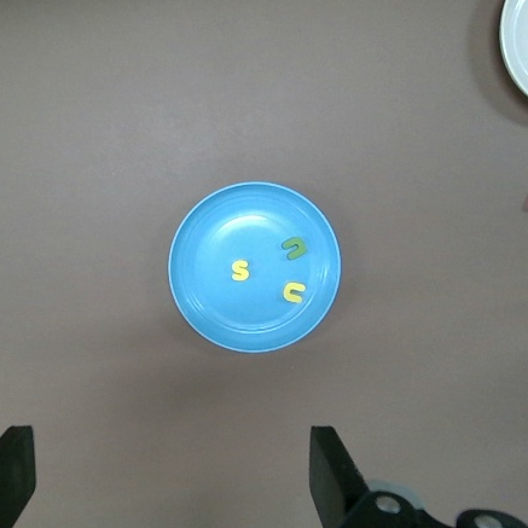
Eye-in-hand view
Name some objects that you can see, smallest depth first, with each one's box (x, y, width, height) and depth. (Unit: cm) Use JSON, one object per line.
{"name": "yellow letter", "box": [232, 260, 17, 22], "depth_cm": 55.1}
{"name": "yellow letter", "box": [283, 282, 23, 21], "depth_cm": 55.3}
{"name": "blue plate", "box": [168, 182, 173, 171], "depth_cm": 55.4}

